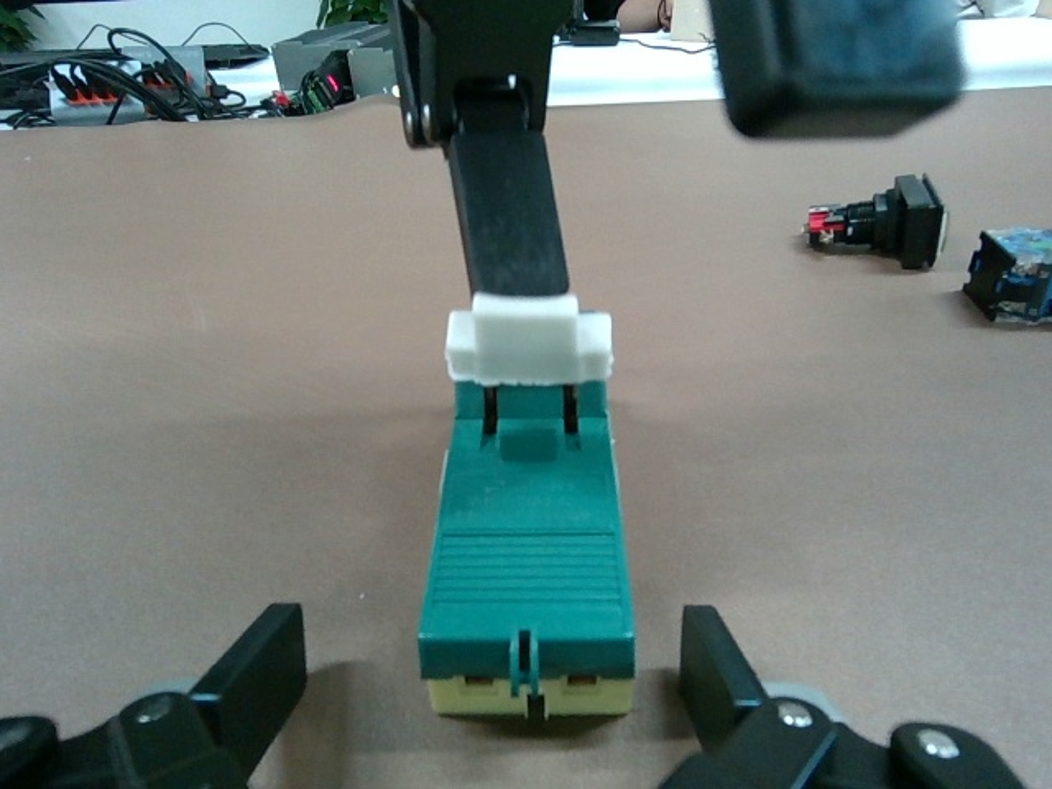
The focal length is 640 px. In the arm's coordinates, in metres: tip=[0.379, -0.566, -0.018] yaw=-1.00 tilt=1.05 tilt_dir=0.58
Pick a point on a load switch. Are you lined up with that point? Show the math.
Load switch: at (528, 544)
Where the gripper would land if lowered vertically: (491, 642)
Offset right in the picture ≈ 0.011 m
Offset up in the picture ≈ -0.001 m
Picture right, in the arm's axes = (cos(yaw), sin(yaw)) = (cos(-1.00), sin(-1.00)) = (0.540, -0.841)
Picture up, in the arm's axes = (-sin(yaw), cos(yaw)) = (0.841, 0.540)
Move = offset right * picture right + offset up * picture up = 0.011 * (0.540, -0.841) + (-0.001) * (0.841, 0.540) = (0.005, -0.010) m
Goal = tip + move = (0.379, -0.566) + (0.005, -0.010) = (0.384, -0.576) m
Length of the move = sqrt(0.005^2 + (-0.010)^2) = 0.011 m
Lined up (within 0.02 m)? 0.011 < 0.02, so yes
